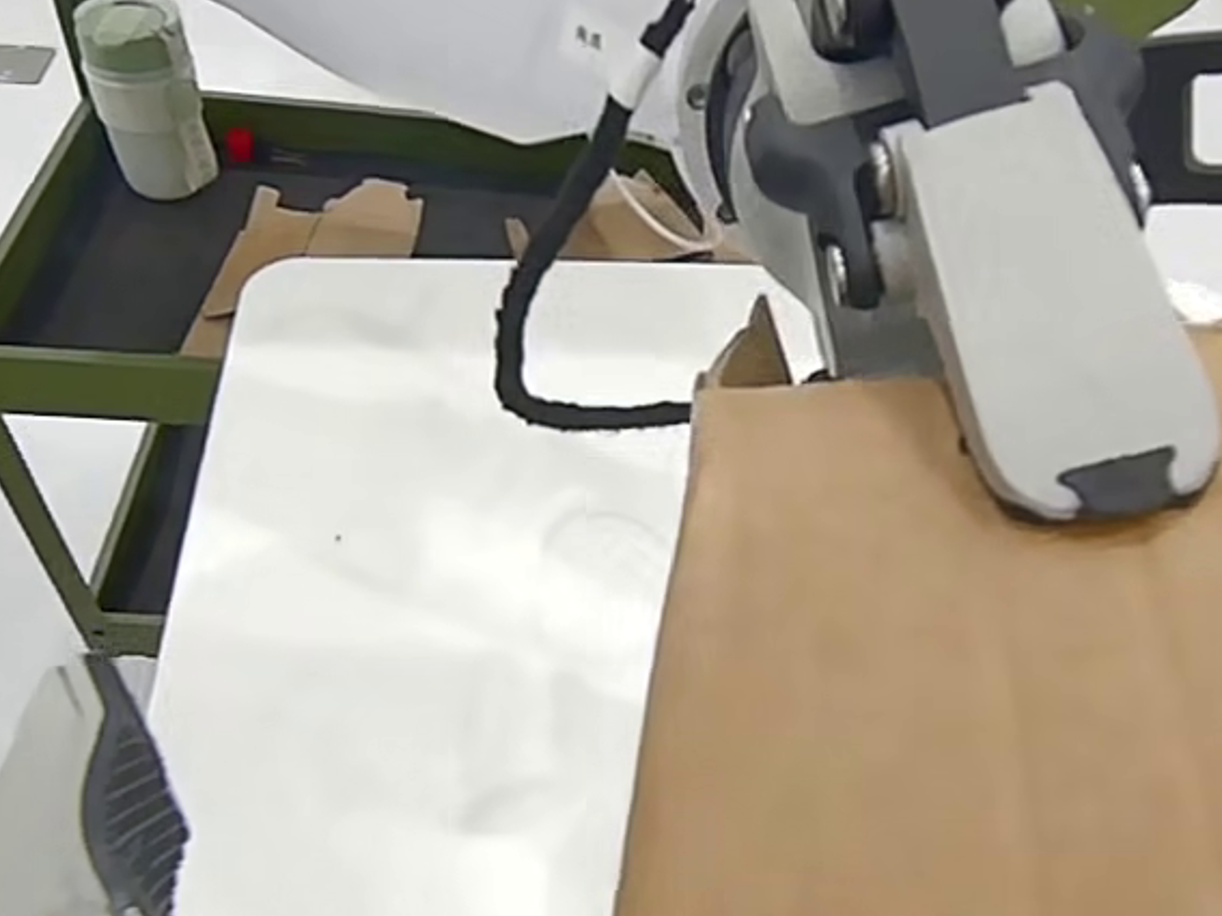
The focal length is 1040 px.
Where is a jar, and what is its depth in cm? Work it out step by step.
Location: (147, 93)
Edge pixels: (92, 109), (196, 81)
Size in pixels = √((196 − 92)² + (109 − 81)²) = 108 px
Real size ≈ 7.9 cm
Depth = focal length × real size / size in pixels = 1040 × 7.9 / 108 = 76.1 cm
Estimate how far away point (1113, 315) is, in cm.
10.7
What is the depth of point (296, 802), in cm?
40.6
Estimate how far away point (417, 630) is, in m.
0.45
